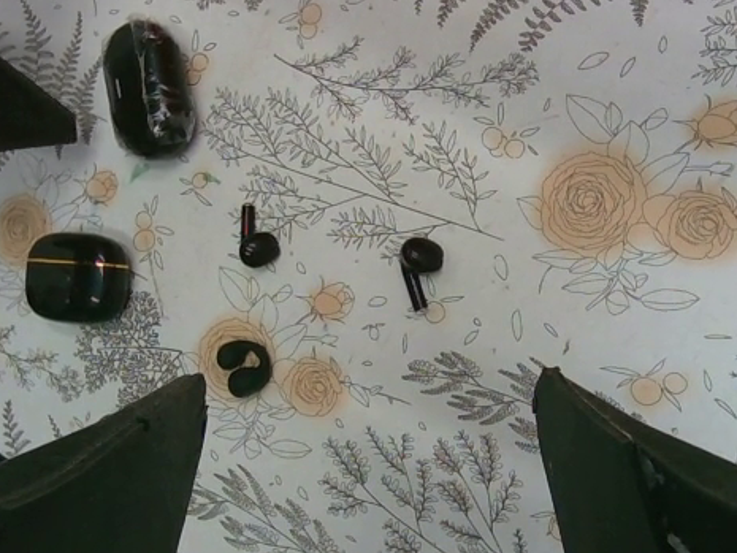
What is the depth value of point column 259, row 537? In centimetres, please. 28.2
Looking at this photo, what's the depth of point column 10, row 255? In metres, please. 0.339
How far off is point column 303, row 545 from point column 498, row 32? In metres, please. 0.240
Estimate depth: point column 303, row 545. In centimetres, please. 27.5
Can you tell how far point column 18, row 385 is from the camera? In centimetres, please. 33.1
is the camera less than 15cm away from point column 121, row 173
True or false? False
